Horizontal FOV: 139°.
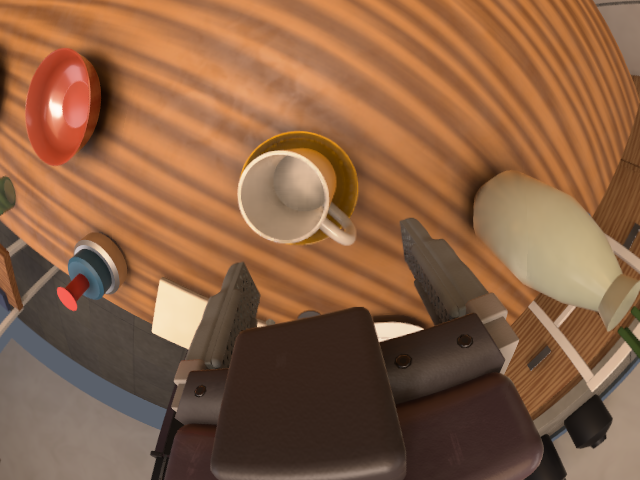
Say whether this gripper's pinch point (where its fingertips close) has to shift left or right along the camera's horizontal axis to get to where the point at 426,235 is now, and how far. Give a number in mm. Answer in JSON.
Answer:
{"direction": "right", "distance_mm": 50}

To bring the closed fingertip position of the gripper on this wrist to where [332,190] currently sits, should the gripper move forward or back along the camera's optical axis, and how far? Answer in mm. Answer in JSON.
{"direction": "forward", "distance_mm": 70}

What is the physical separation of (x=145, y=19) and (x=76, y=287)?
0.353 meters

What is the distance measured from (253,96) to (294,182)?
106 mm

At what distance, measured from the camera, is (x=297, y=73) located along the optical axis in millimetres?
240

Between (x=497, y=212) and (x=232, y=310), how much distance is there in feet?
0.881

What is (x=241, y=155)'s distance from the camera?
27.8 cm

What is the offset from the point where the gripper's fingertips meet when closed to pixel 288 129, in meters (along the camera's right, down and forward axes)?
(-0.037, -0.132, 0.110)

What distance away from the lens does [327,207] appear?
201 mm

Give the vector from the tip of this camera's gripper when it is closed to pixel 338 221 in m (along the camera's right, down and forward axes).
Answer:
(0.015, -0.031, 0.109)

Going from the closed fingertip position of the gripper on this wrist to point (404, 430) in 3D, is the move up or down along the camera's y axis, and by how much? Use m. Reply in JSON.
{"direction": "down", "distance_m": 0.029}

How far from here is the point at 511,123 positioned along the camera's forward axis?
0.266 meters

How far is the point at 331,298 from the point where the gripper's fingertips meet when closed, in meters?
0.233

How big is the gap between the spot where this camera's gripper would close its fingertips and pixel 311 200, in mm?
138

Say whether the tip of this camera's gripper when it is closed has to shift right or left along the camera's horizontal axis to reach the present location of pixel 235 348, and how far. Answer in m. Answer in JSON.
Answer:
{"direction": "left", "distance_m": 0.022}

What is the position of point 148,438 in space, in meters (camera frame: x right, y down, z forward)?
(-2.186, 2.531, 2.185)

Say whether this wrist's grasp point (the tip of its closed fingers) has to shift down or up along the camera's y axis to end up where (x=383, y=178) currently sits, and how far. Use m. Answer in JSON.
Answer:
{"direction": "up", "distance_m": 0.085}

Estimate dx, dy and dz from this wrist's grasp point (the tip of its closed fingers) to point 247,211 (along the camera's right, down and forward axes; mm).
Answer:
(-65, -37, 61)

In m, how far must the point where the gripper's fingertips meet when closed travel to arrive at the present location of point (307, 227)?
0.079

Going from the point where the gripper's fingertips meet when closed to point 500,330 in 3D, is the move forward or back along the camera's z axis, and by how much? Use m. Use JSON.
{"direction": "back", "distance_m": 0.090}
